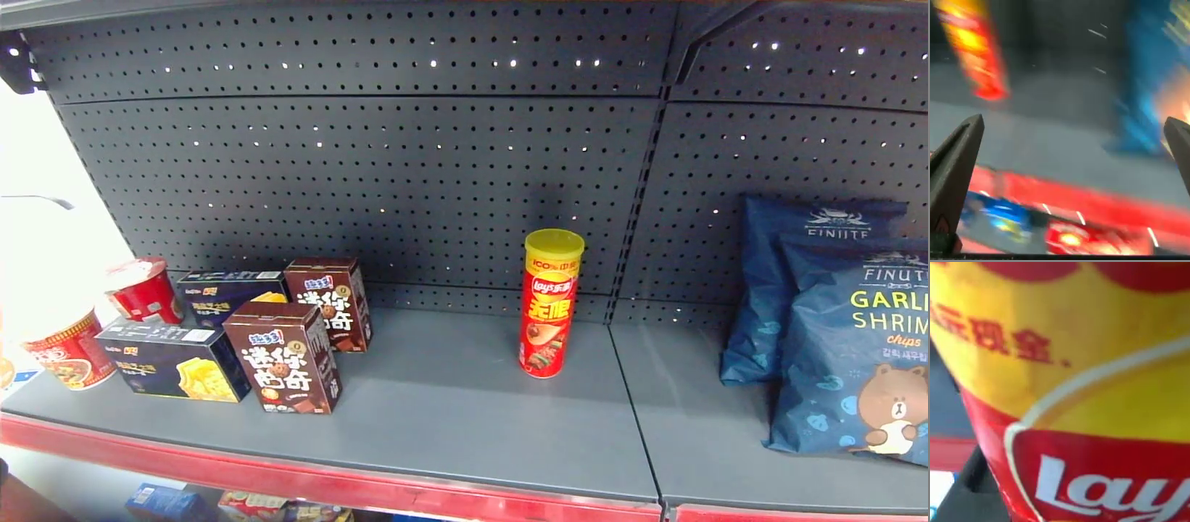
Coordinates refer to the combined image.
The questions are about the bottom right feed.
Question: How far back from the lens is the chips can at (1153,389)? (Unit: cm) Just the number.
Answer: 4.2

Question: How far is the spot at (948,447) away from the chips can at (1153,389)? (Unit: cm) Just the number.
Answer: 38.2

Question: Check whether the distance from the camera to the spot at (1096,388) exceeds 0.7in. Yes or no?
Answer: yes

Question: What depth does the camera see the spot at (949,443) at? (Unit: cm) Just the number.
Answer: 39.6

